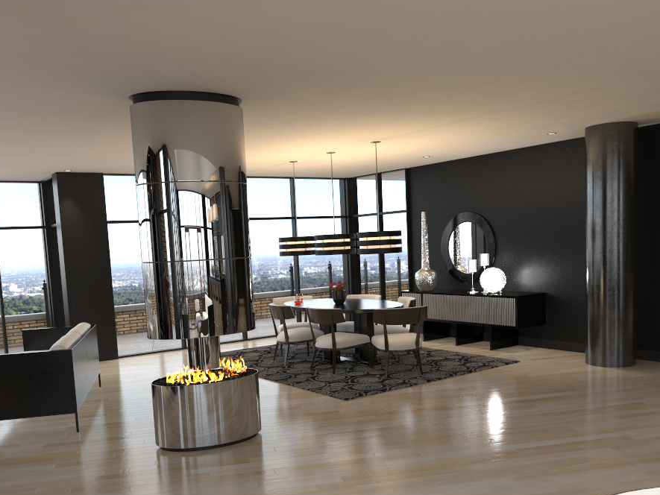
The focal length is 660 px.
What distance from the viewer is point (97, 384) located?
781cm

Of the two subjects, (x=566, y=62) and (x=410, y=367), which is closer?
(x=566, y=62)

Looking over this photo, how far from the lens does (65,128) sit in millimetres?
6182

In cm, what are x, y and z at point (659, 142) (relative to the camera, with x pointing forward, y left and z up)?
(771, -373, 117)

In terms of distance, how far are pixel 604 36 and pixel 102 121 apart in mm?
4094

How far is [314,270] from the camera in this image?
38.9 ft

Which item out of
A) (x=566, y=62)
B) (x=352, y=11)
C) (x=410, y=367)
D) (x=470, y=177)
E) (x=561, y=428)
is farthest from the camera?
(x=470, y=177)

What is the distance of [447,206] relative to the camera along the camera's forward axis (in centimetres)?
1038

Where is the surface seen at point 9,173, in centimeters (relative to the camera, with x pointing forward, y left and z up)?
(915, 442, 102)

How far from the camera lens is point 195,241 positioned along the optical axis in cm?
499

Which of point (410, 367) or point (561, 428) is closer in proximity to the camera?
point (561, 428)

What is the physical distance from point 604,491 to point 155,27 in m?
3.68

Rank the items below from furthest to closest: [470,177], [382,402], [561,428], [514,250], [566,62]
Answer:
[470,177]
[514,250]
[382,402]
[561,428]
[566,62]

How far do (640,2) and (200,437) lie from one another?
159 inches

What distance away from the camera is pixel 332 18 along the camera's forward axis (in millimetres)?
3595

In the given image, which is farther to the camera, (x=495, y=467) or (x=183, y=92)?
(x=183, y=92)

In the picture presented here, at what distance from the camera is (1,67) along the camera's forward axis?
4.14 meters

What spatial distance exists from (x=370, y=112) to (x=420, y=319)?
2500 mm

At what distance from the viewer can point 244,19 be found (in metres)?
3.53

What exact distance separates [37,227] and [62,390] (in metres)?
5.31

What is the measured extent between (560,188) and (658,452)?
480 centimetres

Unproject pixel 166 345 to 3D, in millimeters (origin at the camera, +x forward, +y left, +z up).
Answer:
(10210, 2572, -1540)

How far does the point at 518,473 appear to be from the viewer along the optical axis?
13.9ft
